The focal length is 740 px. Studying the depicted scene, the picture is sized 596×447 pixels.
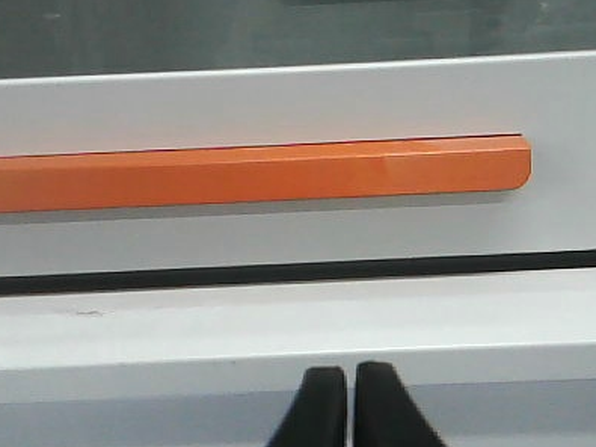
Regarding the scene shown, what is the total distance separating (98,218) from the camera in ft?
1.339

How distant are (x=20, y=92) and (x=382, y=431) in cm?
34.4

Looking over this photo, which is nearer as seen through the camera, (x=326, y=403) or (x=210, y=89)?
(x=326, y=403)

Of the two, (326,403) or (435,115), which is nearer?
(326,403)

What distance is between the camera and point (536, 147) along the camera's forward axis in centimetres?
39.0

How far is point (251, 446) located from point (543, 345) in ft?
0.511

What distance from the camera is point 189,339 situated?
0.375 metres

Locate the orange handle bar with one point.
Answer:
[193,175]

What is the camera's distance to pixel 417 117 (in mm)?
390

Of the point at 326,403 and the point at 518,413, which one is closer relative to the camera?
the point at 326,403

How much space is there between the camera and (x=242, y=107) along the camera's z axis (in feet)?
1.284

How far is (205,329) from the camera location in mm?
380

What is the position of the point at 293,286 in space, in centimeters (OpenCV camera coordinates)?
(-0.2, 3.5, 41.2)

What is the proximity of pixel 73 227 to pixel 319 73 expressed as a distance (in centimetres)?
15.5

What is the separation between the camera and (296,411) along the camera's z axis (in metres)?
0.100

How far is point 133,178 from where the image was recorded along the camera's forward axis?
38.7 cm

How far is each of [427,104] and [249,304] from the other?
5.52 inches

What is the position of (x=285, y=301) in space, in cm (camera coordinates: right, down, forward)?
(-0.6, 4.2, 39.9)
